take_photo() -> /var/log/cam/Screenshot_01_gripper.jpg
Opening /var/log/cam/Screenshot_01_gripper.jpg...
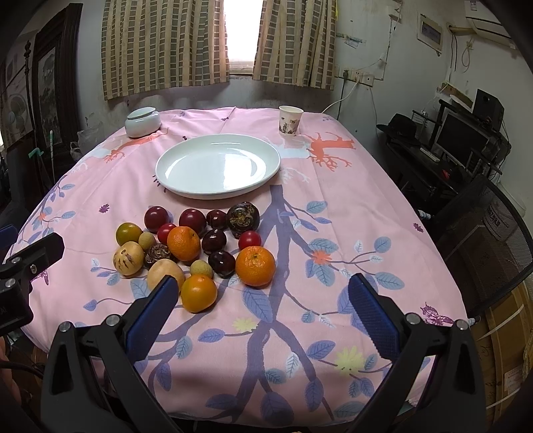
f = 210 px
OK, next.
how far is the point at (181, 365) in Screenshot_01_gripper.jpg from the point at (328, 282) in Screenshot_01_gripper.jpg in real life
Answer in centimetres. 19.0 centimeters
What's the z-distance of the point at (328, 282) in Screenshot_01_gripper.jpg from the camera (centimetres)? 23.4 centimeters
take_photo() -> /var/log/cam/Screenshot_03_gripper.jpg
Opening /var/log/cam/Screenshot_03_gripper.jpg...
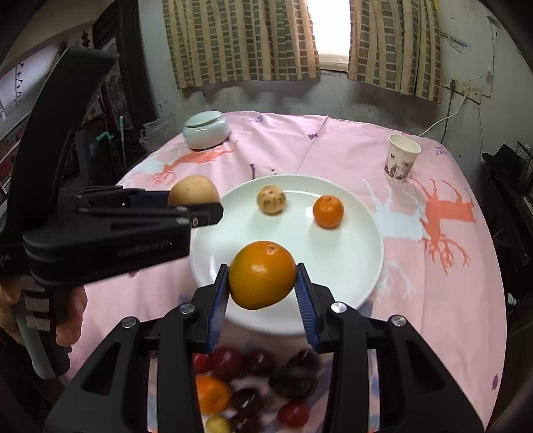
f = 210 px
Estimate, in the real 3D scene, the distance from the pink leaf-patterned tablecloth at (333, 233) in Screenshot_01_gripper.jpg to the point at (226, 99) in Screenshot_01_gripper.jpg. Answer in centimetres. 119.1 centimeters
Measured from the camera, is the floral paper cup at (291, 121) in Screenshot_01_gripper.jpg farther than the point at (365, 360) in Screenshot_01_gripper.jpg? Yes
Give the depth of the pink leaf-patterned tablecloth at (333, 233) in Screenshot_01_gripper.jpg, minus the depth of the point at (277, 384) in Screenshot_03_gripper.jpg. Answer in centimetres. 15.6 centimeters
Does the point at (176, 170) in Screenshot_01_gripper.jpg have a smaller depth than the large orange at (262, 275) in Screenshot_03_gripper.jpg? No
